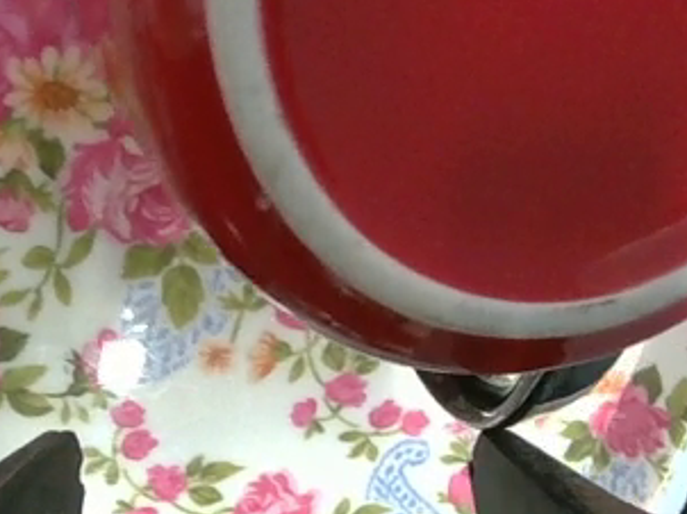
Input: Tell me whether the point at (374, 249) is closer to the camera than the point at (58, 230).
Options: Yes | No
Output: Yes
Input: what is distance of the point at (581, 435) to the camera
Options: 100mm | 210mm | 145mm
Output: 210mm
Input: What is the distance between the camera and the point at (626, 412)?
Options: 100mm | 430mm | 208mm
Output: 208mm
Input: Depth to the point at (23, 28), please.
Options: 83mm | 455mm | 258mm | 146mm
Output: 146mm
Input: The point at (374, 249) is how far from the point at (581, 435)?
Options: 196mm | 128mm
Output: 128mm
Input: Range to the point at (360, 380)?
Options: 335mm | 58mm | 187mm | 104mm
Output: 187mm
